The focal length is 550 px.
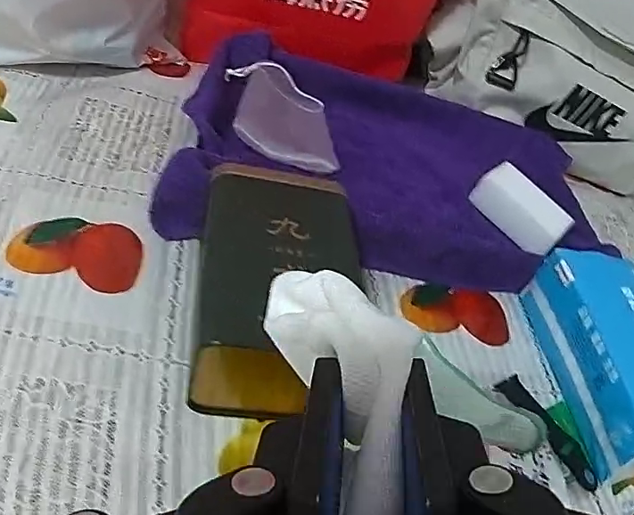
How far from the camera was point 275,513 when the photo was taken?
0.076 m

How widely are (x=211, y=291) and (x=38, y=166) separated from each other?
0.190m

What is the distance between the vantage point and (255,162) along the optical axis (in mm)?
383

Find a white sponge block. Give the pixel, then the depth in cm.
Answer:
(522, 210), 42.2 cm

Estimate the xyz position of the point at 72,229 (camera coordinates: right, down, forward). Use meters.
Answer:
(-0.148, -0.016, 0.309)

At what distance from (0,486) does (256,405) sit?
5.07 inches

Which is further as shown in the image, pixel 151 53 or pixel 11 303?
pixel 151 53

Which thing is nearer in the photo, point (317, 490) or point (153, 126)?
point (317, 490)

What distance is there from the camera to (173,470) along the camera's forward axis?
0.232m

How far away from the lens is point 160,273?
308mm

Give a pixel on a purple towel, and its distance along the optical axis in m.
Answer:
[420,170], 0.465 m

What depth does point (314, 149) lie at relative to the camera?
42.5 cm

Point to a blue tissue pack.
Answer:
(621, 357)

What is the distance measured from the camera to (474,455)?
8.5 centimetres

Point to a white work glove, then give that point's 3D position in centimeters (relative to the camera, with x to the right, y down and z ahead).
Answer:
(348, 331), at (0.8, 1.9, 13.8)

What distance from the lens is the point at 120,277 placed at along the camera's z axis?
297 mm

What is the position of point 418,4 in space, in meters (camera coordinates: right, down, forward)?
(0.093, -0.239, 0.473)

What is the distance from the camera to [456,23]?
1.685 ft

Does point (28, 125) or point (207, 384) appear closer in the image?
point (207, 384)

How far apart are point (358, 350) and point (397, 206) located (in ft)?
0.959

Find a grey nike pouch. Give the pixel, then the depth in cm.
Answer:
(554, 81), 50.0 cm

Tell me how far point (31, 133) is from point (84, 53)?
89mm

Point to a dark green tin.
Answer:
(267, 277)
